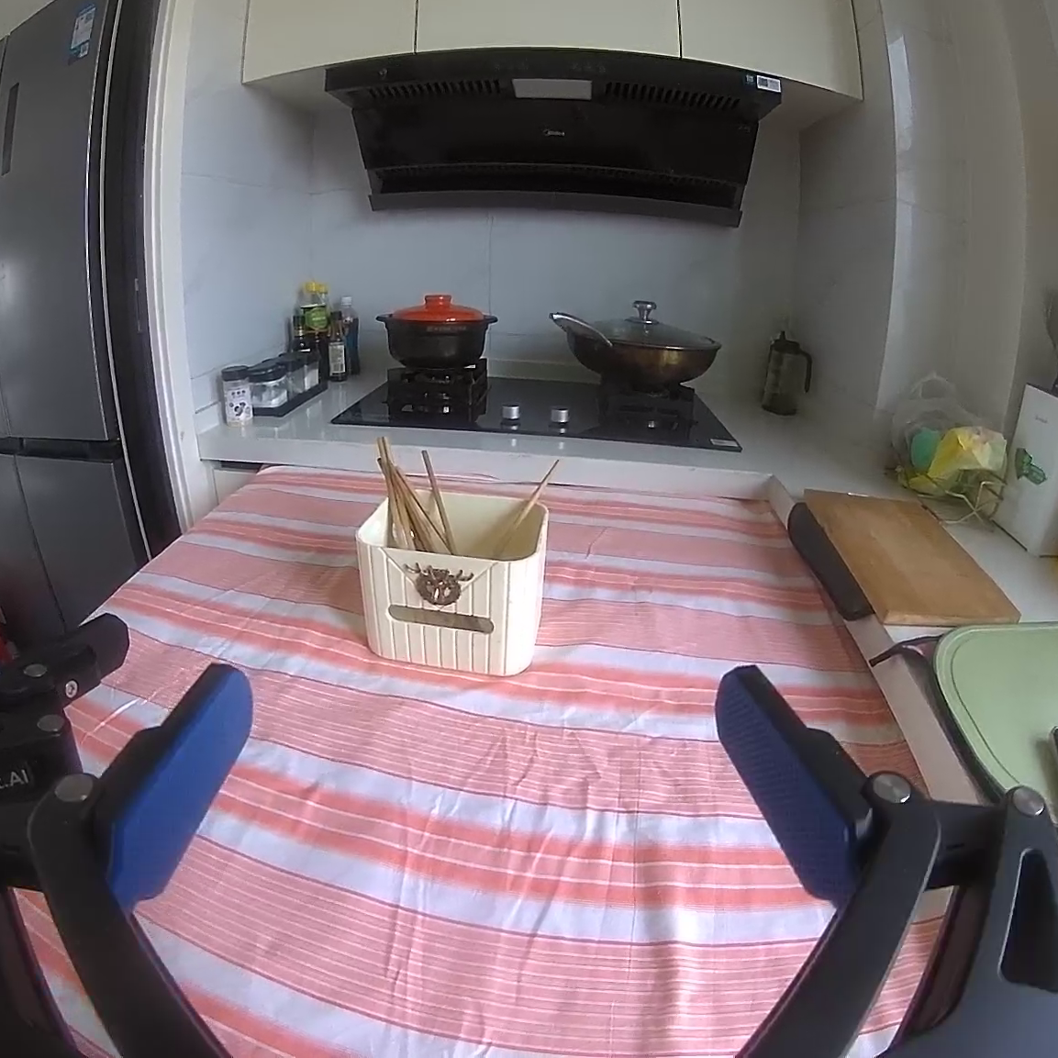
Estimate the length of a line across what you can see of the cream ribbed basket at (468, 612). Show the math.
True span ≈ 16.2 cm
Edge pixels: (360, 573), (542, 590)
Apparent span = √((542 − 360)² + (590 − 573)²) = 183 px
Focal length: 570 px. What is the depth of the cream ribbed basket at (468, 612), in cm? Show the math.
Depth = focal length × true span ÷ apparent span = 570 × 16.2 ÷ 183 = 50.5 cm
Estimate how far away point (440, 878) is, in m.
0.315
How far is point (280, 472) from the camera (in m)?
0.951
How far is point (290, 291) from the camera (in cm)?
128.5
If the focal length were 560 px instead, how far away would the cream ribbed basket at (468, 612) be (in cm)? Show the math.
Depth = focal length × true span ÷ apparent span = 560 × 16.2 ÷ 183 = 49.6 cm
